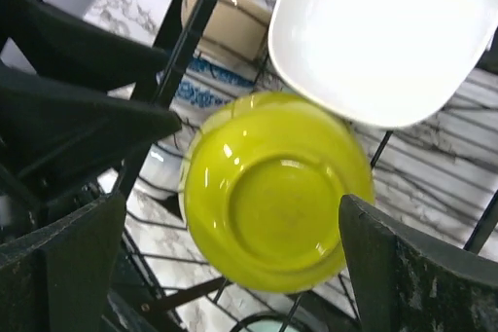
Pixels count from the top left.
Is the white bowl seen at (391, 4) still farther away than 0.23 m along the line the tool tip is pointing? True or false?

False.

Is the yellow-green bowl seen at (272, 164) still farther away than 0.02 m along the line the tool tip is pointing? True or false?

True.

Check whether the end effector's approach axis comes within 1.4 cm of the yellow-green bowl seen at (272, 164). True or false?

False.

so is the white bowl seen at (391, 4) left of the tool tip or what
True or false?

False.

